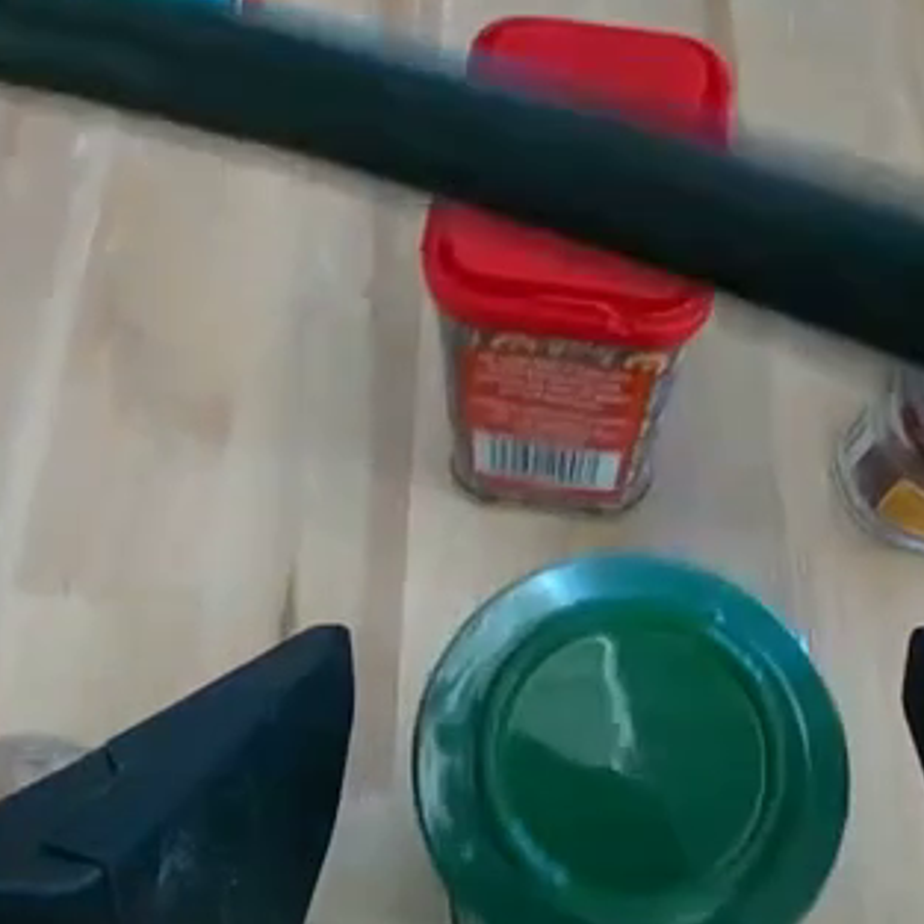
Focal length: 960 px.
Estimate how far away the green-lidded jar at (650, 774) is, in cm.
9.7
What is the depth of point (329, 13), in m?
0.283
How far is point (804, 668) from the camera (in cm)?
10.2
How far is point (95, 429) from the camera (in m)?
0.227
